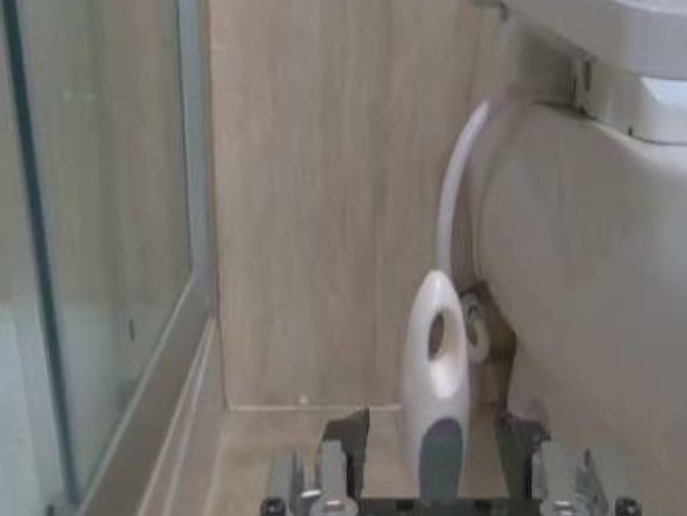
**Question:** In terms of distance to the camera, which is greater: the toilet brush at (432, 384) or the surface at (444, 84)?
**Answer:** the surface at (444, 84)

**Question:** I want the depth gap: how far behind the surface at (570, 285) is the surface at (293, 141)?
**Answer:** The surface at (293, 141) is 11.1 inches farther back.

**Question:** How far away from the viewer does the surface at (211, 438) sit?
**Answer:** It's 28.8 inches away.

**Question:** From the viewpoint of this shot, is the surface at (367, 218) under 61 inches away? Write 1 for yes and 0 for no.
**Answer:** 1

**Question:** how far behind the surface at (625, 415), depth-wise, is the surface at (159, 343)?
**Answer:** 11.8 inches more distance.

